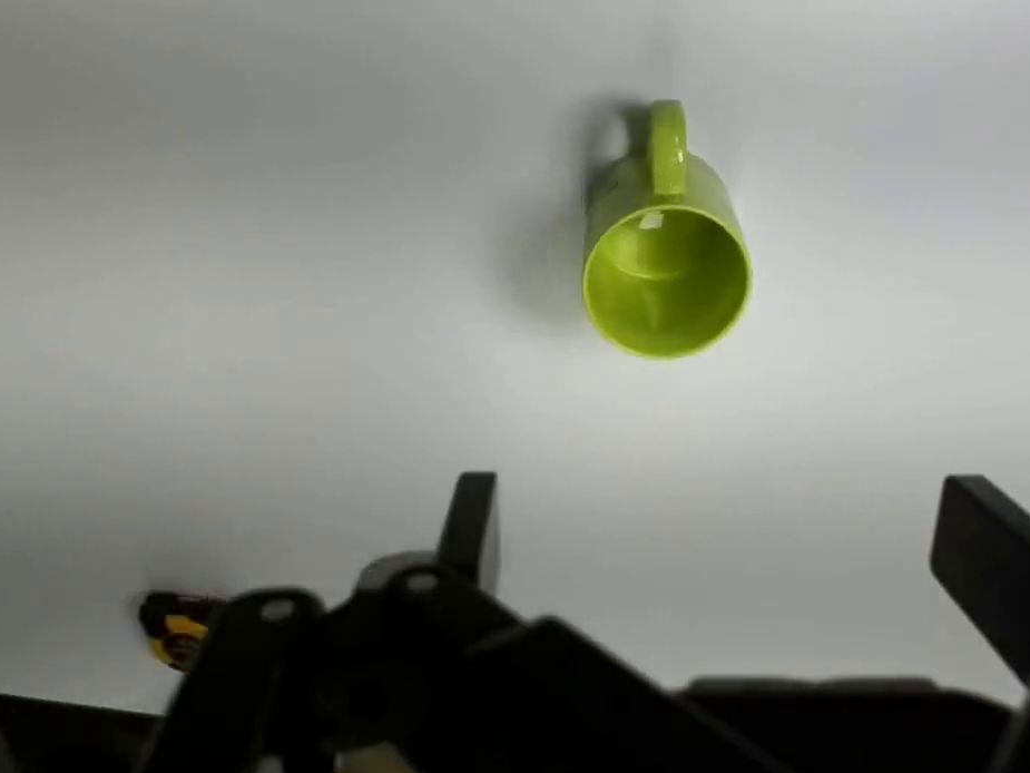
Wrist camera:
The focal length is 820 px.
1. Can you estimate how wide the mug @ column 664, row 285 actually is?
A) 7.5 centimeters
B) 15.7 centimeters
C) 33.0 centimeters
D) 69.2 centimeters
A
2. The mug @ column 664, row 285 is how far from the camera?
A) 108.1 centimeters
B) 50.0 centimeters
B
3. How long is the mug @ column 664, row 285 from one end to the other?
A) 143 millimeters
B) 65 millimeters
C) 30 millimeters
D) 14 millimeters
A
